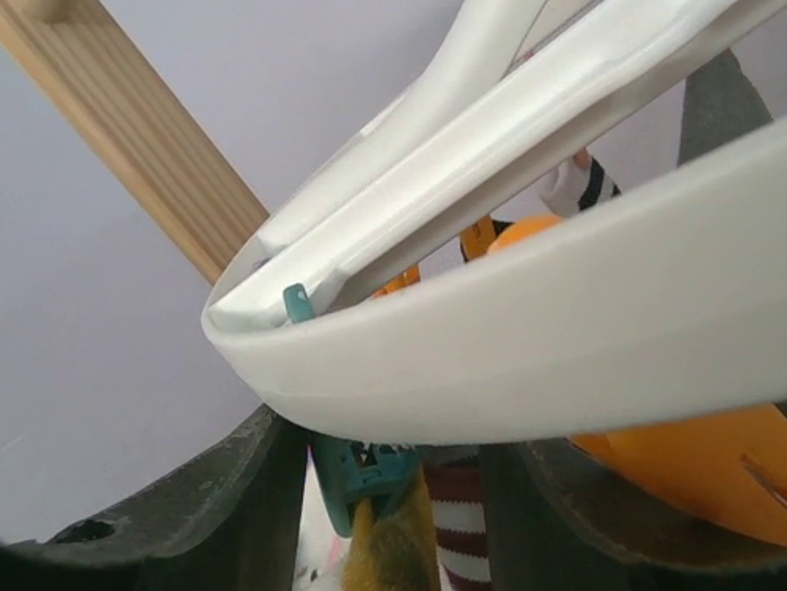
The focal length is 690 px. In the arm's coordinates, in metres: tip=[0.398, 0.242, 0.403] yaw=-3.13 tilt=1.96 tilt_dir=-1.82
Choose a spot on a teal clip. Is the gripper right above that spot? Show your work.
Teal clip: at (362, 466)
Where the gripper would land: (393, 395)
Error right in the picture ≈ -0.008 m
Error up in the picture ≈ -0.017 m
Picture right, in the arm's axes = (cos(yaw), sin(yaw)) = (cos(-3.13), sin(-3.13)) = (-1.000, -0.012)
Picture up, in the arm's axes = (-sin(yaw), cos(yaw)) = (0.012, -1.000)
Move = error right × picture right + error up × picture up = -0.008 × (-1.000, -0.012) + (-0.017) × (0.012, -1.000) = (0.008, 0.017) m
Goal = tip + move = (0.398, 0.242) + (0.008, 0.017) = (0.406, 0.259) m
Distance to move = √(0.008² + 0.017²) = 0.019 m
Lined up (within 0.02 m)? 0.019 < 0.02, so yes
